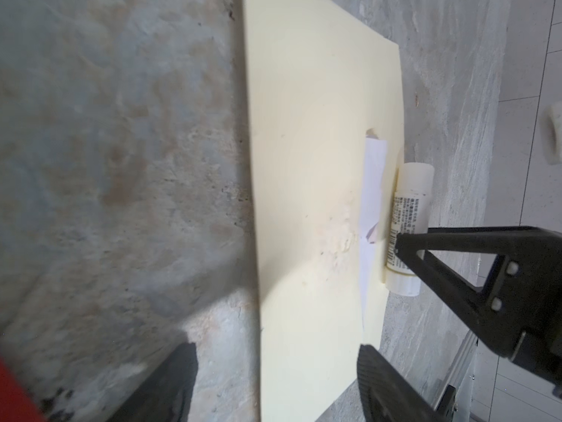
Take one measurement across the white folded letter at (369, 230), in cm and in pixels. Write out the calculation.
Real span ≈ 12.3 cm
Opposite edges: (363, 319), (376, 138)
Span in the image = √((376 − 363)² + (319 − 138)²) = 181 px
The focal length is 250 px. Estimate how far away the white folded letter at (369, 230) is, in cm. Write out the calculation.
Depth = focal length × real span / span in the image = 250 × 12.3 / 181 = 17.0 cm
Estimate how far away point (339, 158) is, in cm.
14.2
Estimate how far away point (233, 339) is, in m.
0.111
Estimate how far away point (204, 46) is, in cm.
8.7
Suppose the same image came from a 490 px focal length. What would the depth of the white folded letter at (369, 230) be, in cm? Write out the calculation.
Depth = focal length × real span / span in the image = 490 × 12.3 / 181 = 33.3 cm
